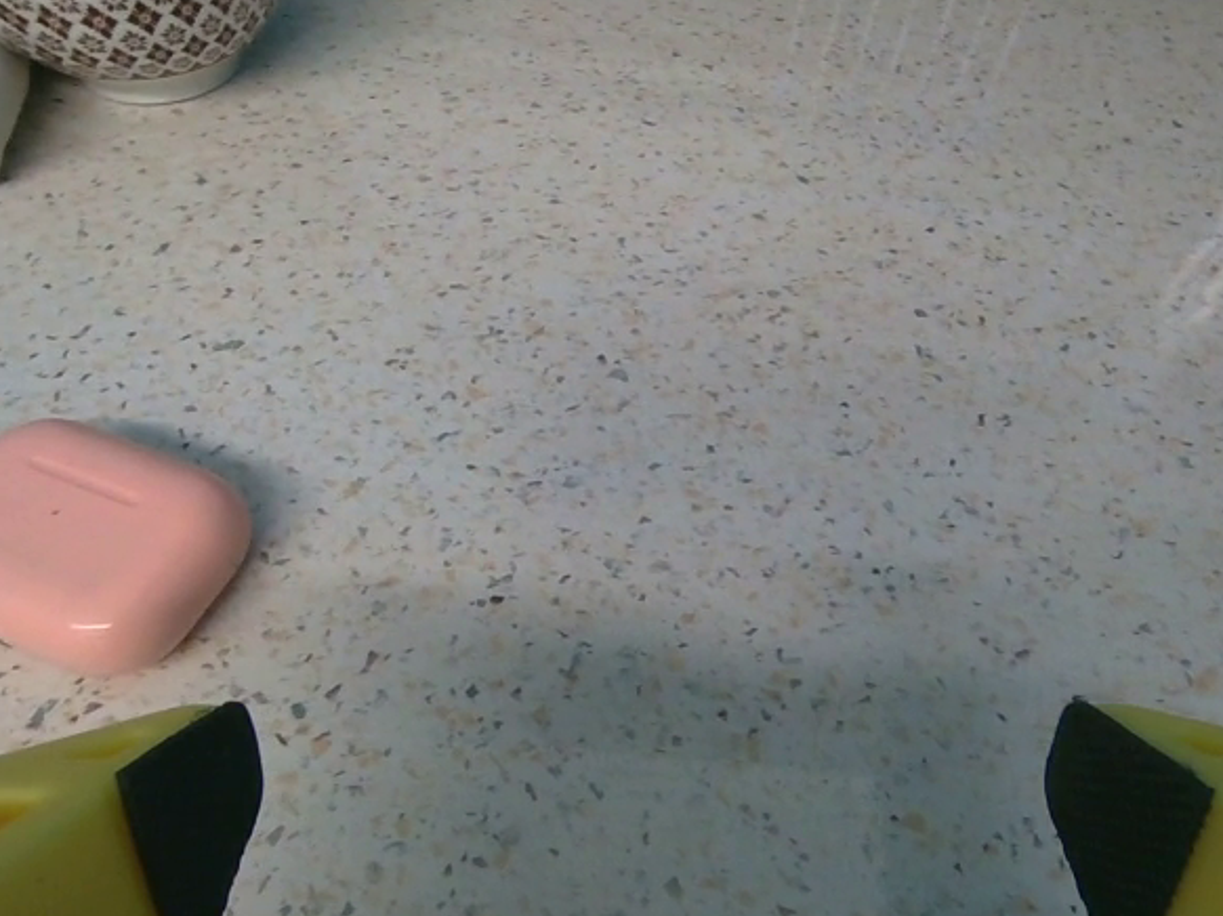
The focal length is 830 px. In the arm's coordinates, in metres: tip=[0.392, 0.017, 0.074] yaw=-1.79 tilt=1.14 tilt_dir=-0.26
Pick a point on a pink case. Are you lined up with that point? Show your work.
Pink case: pixel (93, 543)
Going straight down, the gripper lands at: (621, 872)
Offset right in the image ≈ -0.100 m
Offset up in the image ≈ 0.050 m
Image right, in the arm's axes = (cos(yaw), sin(yaw)) = (cos(-1.79), sin(-1.79)) = (-0.217, -0.976)
Image up, in the arm's axes = (-sin(yaw), cos(yaw)) = (0.976, -0.217)
Move = offset right · image right + offset up · image up = -0.100 · (-0.217, -0.976) + 0.050 · (0.976, -0.217) = (0.071, 0.087) m
Target = tip + move = (0.392, 0.017) + (0.071, 0.087) = (0.463, 0.104) m
Length of the move = √(0.071² + 0.087²) = 0.112 m
Lined up (within 0.02 m)? 0.112 ≥ 0.02, so no
